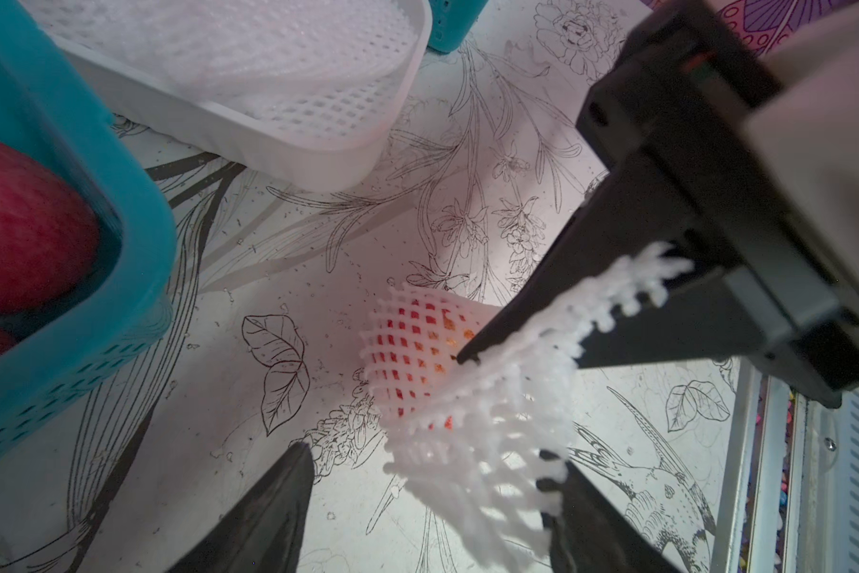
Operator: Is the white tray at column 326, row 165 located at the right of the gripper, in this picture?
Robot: Nope.
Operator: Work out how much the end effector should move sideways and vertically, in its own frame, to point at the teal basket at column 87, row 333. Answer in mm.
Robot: 95 mm left, then 35 mm up.
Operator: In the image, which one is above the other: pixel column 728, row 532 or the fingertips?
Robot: The fingertips.
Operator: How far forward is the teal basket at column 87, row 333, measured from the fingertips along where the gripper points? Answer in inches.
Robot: About 0.5 in.
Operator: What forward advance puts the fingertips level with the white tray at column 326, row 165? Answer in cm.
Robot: About 13.2 cm.
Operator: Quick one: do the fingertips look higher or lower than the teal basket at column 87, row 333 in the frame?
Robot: Lower.
